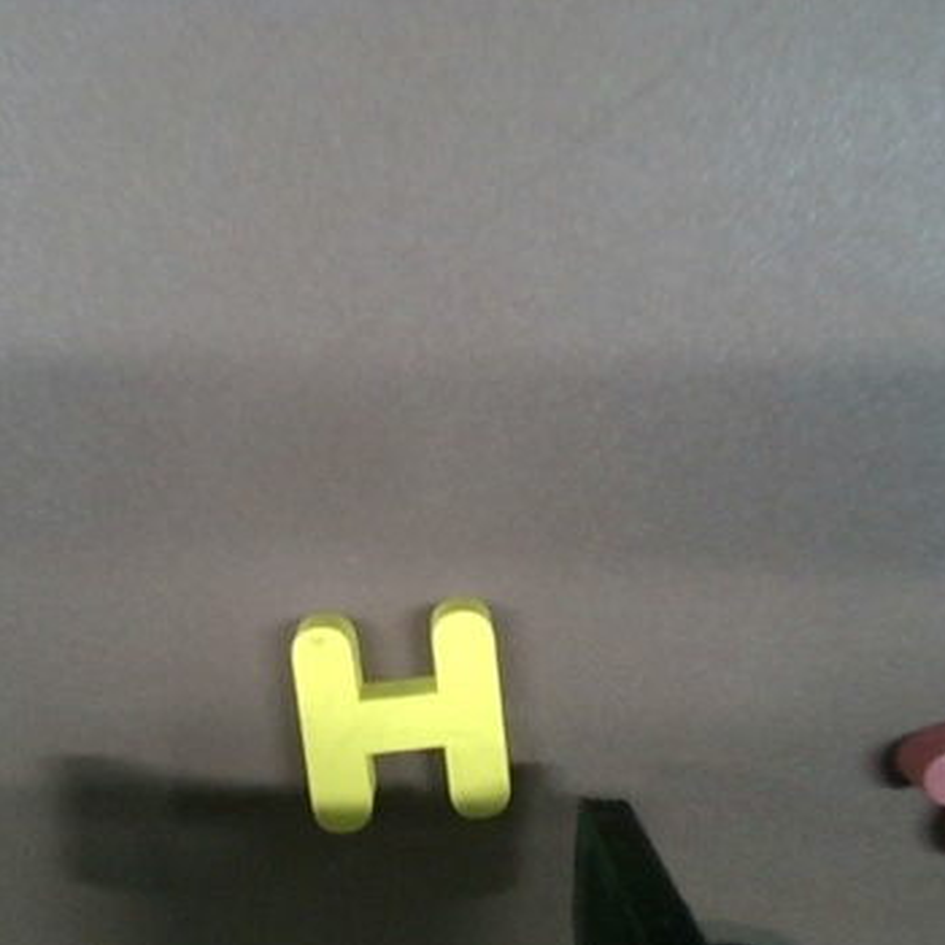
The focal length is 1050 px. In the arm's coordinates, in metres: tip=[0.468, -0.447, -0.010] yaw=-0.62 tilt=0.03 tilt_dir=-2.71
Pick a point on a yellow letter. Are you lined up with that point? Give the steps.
Yellow letter: at (355, 722)
Spot straight below the gripper: (283, 852)
Error right in the picture ≈ 0.012 m
Error up in the picture ≈ 0.025 m
Picture right, in the arm's axes = (cos(yaw), sin(yaw)) = (cos(-0.62), sin(-0.62)) = (0.814, -0.581)
Picture up, in the arm's axes = (-sin(yaw), cos(yaw)) = (0.581, 0.814)
Move = error right × picture right + error up × picture up = 0.012 × (0.814, -0.581) + 0.025 × (0.581, 0.814) = (0.024, 0.013) m
Target = tip + move = (0.468, -0.447) + (0.024, 0.013) = (0.492, -0.434) m
Distance to move = √(0.024² + 0.013²) = 0.027 m
Lined up (within 0.02 m)? 0.027 ≥ 0.02, so no
